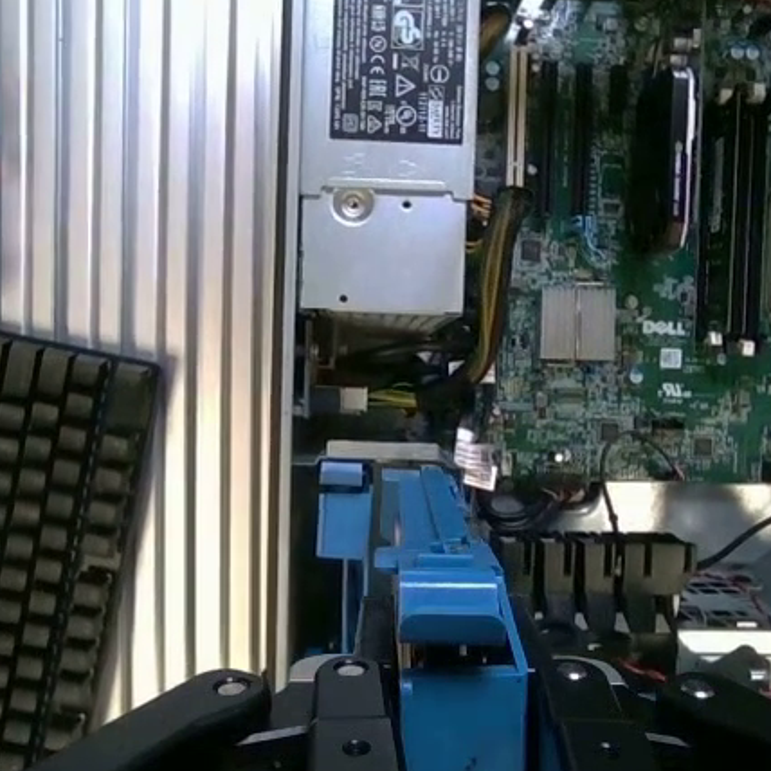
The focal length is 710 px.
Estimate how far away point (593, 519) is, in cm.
44.2
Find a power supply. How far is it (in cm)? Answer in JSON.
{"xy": [382, 163], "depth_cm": 26.9}
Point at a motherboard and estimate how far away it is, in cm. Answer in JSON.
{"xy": [681, 305], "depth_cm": 42.7}
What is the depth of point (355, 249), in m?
0.271
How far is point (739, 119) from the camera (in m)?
0.411
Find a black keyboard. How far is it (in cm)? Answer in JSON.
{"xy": [4, 575], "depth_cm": 40.3}
